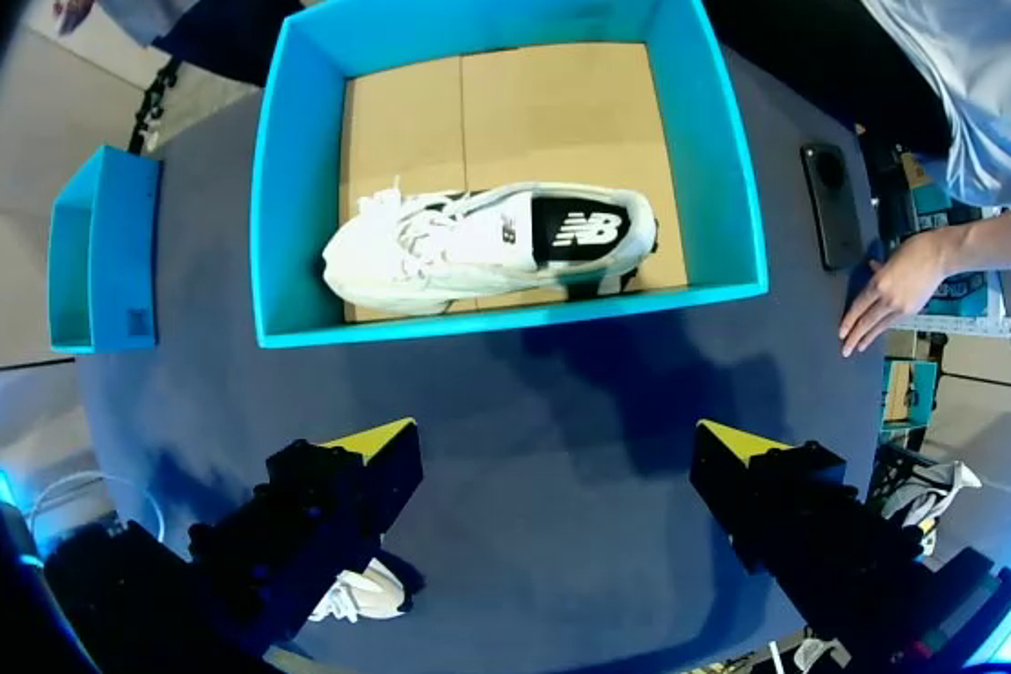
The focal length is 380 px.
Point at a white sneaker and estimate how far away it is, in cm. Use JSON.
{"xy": [412, 254], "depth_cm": 27.5}
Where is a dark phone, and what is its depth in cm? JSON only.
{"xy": [833, 199], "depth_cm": 38.0}
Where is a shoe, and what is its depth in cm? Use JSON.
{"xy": [383, 594], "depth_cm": 29.9}
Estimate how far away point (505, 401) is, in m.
0.366
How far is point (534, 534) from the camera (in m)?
0.365
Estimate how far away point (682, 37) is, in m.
0.281
